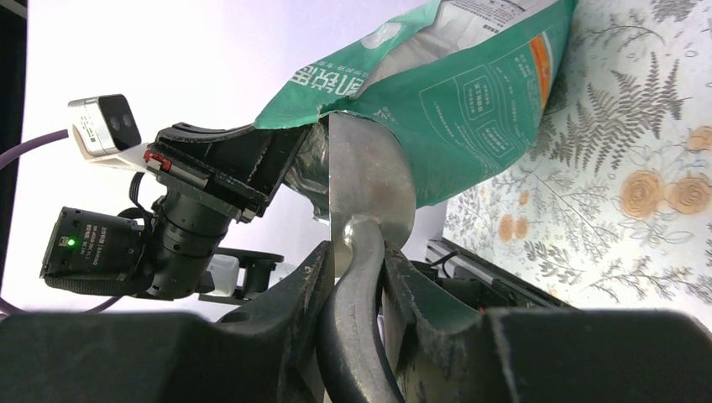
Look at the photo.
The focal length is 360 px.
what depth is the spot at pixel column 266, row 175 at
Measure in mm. approximately 295 mm
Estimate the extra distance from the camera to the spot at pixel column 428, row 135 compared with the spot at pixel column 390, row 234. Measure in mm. approximately 99 mm
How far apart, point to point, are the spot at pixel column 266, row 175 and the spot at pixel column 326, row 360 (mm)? approximately 229 mm
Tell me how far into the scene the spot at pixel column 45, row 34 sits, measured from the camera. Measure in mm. approximately 748 mm
